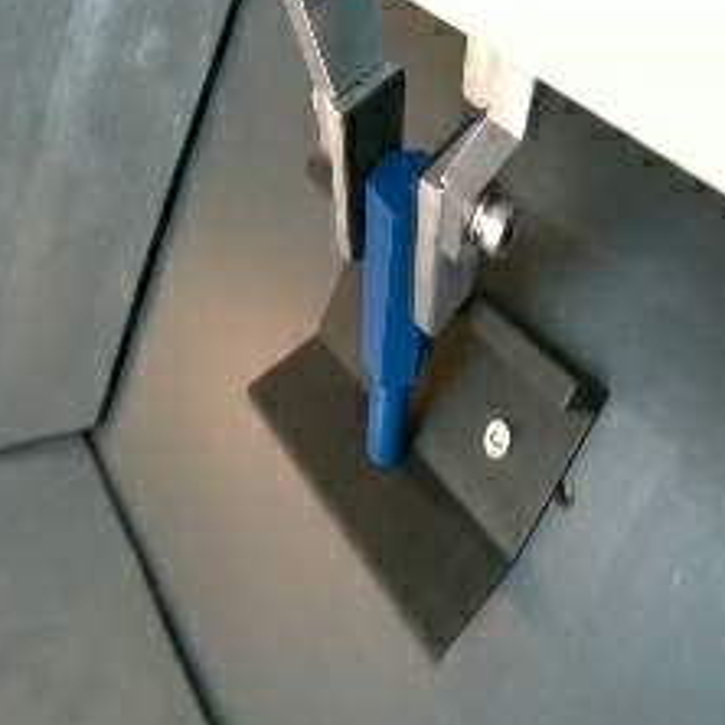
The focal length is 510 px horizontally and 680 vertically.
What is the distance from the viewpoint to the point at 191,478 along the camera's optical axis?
31.4 centimetres

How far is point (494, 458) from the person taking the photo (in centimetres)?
19.3

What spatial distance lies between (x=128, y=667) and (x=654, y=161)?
0.330 m

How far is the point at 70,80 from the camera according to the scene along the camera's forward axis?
1.029 ft

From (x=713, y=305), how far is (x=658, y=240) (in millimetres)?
24

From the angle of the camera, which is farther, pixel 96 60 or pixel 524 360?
pixel 96 60

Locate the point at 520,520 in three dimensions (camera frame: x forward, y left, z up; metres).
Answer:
(0.186, -0.058, -0.044)

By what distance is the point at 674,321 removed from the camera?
16.6 centimetres

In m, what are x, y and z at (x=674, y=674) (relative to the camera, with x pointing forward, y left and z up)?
(0.160, -0.101, -0.076)

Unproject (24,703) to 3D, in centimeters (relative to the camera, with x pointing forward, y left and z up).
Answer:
(29.4, 19.6, -14.8)

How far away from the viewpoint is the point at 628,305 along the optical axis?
174 millimetres

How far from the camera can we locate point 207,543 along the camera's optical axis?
0.990ft

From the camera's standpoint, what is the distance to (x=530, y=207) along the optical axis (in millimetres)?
197

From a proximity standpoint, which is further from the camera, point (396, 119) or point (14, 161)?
point (14, 161)

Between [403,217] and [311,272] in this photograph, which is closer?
[403,217]

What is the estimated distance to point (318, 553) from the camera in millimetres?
251

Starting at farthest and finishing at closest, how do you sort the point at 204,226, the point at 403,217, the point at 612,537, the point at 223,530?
the point at 204,226 > the point at 223,530 > the point at 612,537 > the point at 403,217

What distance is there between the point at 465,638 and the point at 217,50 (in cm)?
28.4

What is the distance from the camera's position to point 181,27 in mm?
307

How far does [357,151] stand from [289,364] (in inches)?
4.66

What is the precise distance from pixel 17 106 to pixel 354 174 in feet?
0.950

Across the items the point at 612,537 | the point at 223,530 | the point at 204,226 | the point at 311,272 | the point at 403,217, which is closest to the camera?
the point at 403,217

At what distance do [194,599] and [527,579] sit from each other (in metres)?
0.206
